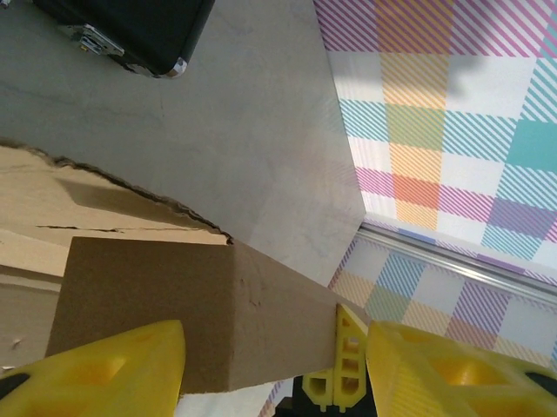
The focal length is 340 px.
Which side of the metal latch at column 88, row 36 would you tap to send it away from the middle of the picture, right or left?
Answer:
Right
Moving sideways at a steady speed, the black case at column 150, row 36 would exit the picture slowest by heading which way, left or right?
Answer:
Right
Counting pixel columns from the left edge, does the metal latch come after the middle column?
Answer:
No
